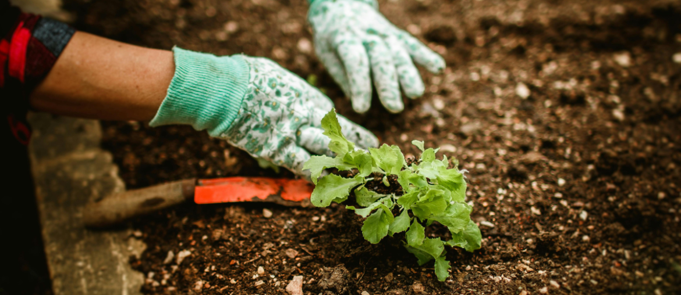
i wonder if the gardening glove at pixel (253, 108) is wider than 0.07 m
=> Yes
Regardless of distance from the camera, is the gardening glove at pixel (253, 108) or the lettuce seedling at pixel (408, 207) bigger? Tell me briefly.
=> The gardening glove is the larger one.
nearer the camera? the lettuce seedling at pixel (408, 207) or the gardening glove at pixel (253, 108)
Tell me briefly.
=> Going with the lettuce seedling.
